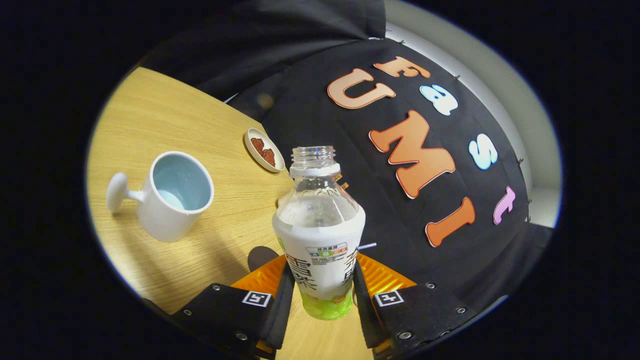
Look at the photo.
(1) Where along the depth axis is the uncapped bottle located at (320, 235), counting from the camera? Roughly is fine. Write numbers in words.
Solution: Eight centimetres.
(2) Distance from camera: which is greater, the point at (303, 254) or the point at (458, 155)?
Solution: The point at (458, 155).
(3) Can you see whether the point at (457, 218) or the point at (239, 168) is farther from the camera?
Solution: The point at (457, 218).
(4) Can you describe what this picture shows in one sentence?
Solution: A fisheye view shows a gripper holding an open plastic bottle near a wooden table with a white mug and a small dish on it, beside a black cloth decorated with colorful letters.
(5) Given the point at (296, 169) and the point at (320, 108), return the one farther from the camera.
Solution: The point at (320, 108).
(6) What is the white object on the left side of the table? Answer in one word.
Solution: Mug
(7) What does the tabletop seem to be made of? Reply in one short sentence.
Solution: It seems to be made of light-colored wood.
